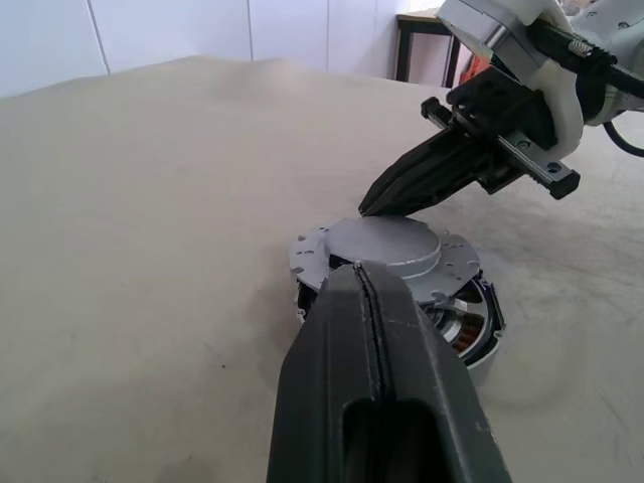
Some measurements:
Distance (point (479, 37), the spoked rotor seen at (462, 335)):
11.3 cm.
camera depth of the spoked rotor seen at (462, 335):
15.1 cm.
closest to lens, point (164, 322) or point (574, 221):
Point (164, 322).
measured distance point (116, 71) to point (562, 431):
76.1 cm.
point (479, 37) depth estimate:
14.8 cm.
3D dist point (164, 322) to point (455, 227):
16.7 cm.
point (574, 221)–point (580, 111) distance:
10.1 cm.
